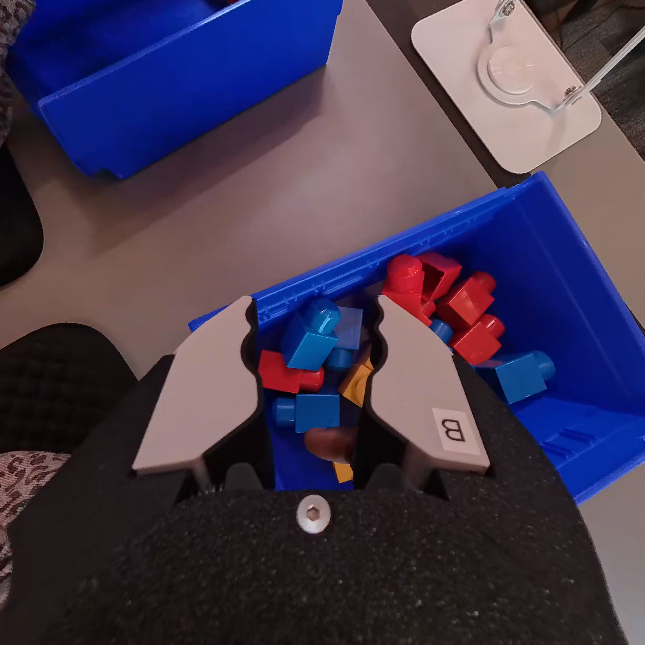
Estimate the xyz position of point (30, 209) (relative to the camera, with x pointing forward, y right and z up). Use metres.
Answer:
(0.262, -0.276, 0.107)

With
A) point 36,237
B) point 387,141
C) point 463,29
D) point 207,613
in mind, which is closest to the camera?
point 207,613

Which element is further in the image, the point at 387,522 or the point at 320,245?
the point at 320,245

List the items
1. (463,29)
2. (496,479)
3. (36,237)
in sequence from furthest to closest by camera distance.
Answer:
(463,29) > (36,237) > (496,479)

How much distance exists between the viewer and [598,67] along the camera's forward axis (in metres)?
1.269

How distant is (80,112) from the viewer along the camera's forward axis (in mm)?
196

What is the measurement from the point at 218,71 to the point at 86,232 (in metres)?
0.193

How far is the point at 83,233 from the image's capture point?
27.1cm

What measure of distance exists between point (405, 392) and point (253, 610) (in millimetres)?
55

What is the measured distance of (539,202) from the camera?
224 millimetres

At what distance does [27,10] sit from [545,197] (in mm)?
419

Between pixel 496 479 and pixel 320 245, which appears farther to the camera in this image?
pixel 320 245

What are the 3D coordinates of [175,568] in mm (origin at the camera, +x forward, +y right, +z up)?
(44, -23, -38)

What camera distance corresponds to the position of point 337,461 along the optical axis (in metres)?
0.177

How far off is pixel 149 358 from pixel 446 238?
293 mm

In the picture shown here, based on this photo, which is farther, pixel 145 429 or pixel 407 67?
pixel 407 67

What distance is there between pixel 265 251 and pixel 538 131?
35.7cm

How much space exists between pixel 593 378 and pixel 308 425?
245 millimetres

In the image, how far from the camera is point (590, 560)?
5.0 cm

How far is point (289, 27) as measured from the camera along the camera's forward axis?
0.811 ft

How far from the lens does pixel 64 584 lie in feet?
0.147

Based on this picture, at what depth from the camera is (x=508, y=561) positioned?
4.6 centimetres

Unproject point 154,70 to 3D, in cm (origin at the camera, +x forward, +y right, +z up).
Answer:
(20.4, -12.4, 18.6)
